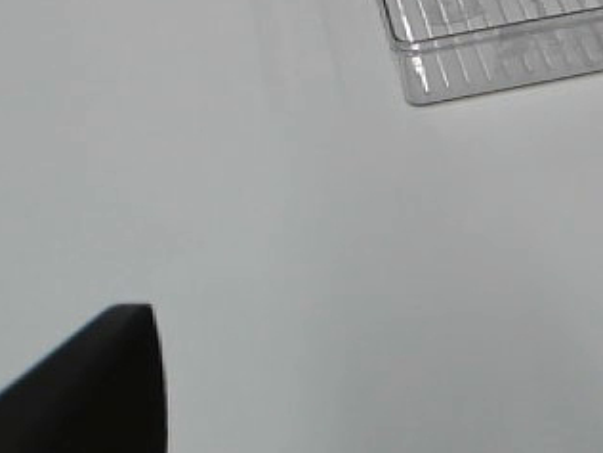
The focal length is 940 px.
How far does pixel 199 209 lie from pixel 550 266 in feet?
0.538

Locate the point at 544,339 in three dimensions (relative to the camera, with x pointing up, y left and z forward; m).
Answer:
(-0.047, -0.101, 0.390)

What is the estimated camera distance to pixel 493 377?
38.4cm

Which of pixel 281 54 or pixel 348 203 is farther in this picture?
pixel 281 54

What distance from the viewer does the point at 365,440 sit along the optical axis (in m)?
0.378

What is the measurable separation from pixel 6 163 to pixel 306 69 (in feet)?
0.502

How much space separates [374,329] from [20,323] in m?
0.151

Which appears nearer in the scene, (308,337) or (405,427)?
(405,427)

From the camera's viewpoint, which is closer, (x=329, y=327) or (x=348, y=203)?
(x=329, y=327)

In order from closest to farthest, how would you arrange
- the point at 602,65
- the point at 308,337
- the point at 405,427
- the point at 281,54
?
the point at 405,427, the point at 308,337, the point at 602,65, the point at 281,54

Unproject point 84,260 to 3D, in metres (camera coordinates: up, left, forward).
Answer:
(-0.014, 0.096, 0.443)

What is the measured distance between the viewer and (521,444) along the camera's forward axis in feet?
1.205

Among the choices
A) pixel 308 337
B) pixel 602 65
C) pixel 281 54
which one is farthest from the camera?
pixel 281 54

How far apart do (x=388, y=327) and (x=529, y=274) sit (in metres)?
0.066

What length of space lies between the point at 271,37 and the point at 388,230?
0.471ft

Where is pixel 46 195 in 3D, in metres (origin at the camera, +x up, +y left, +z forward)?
(0.016, 0.119, 0.467)

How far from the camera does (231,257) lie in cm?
43.4

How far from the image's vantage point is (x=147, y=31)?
52.5 centimetres

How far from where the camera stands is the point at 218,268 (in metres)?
0.432

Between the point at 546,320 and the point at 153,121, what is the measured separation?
0.220 metres

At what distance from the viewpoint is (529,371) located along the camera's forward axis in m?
0.383

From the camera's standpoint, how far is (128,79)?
505 mm

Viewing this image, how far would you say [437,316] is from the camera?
1.323ft
